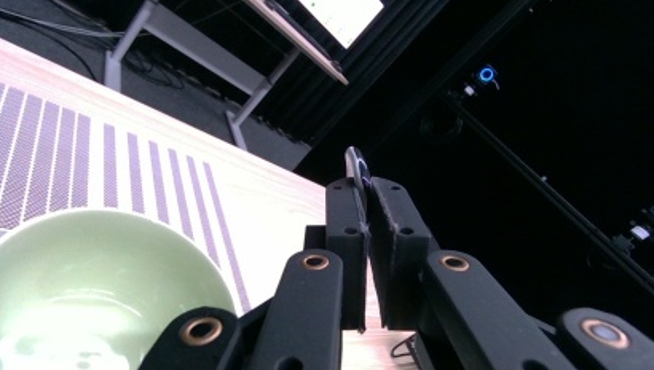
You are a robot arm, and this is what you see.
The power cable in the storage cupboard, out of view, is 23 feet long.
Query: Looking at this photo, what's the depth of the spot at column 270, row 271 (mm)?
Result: Its depth is about 379 mm.
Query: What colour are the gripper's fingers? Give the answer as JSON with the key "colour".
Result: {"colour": "black"}
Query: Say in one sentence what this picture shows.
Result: A black robot gripper reaches over a light wooden table with a pale green bowl and a striped mat on it.
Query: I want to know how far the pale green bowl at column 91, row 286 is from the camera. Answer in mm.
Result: About 207 mm from the camera.
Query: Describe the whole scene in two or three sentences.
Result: A black gripper with brass-coloured fittings holds a thin, shiny item above a light wood tabletop, where a pale green bowl sits by a purple and white striped mat. Behind it are another table with grey legs, some cables on a dark floor and a bright screen. The rest of the background is very dark, with a glowing blue ring of light on the right.
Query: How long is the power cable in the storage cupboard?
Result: 23 feet
